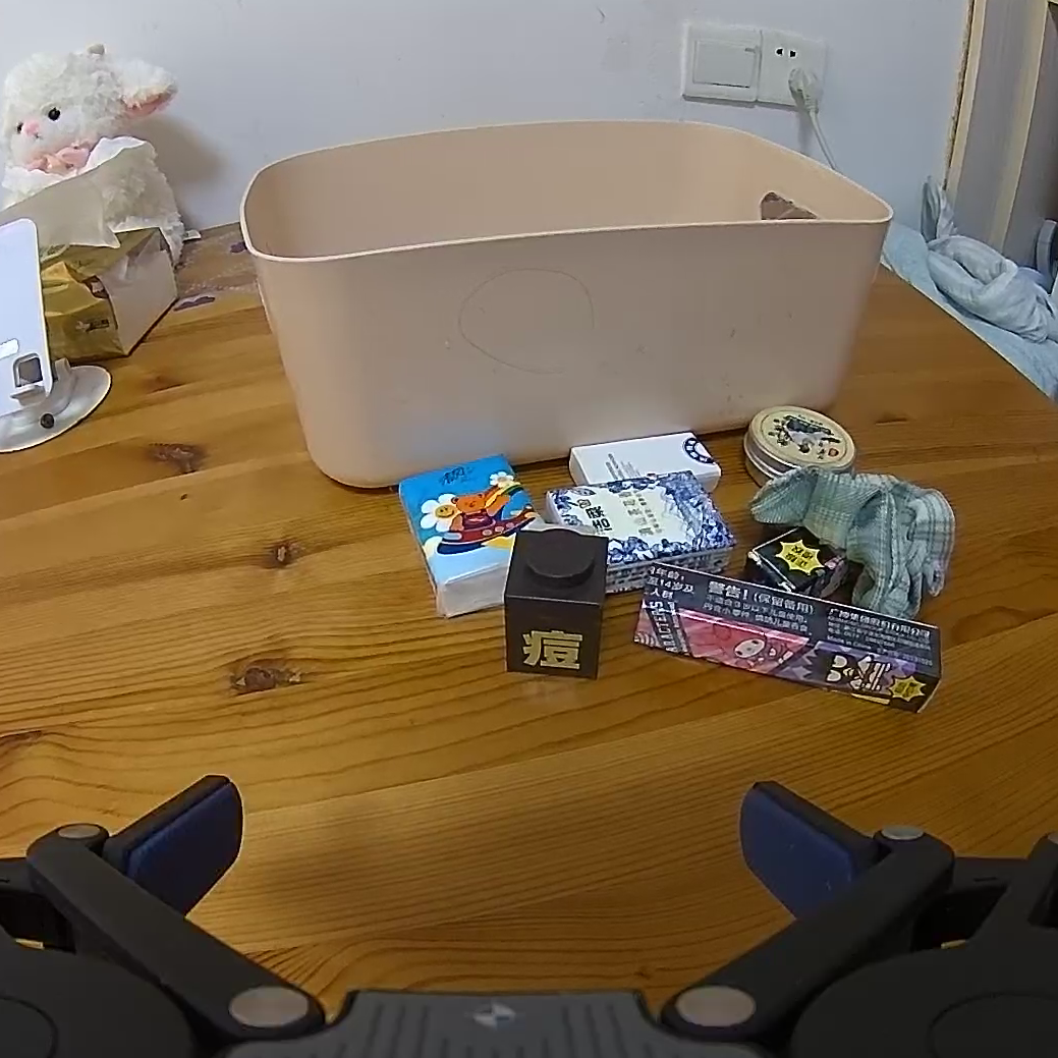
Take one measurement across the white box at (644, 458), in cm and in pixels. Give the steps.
Actual size: about 6.6 cm
Opposite edges: (569, 456), (716, 461)
Size in pixels = sqrt((716 - 569)^2 + (461 - 456)^2) = 147 px
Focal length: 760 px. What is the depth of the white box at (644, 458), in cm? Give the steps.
Depth = focal length * actual size / size in pixels = 760 * 6.6 / 147 = 34.1 cm
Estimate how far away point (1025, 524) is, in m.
0.316
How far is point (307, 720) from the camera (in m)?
0.260
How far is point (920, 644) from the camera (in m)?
0.240
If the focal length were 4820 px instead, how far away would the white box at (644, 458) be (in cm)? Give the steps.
Depth = focal length * actual size / size in pixels = 4820 * 6.6 / 147 = 216.4 cm
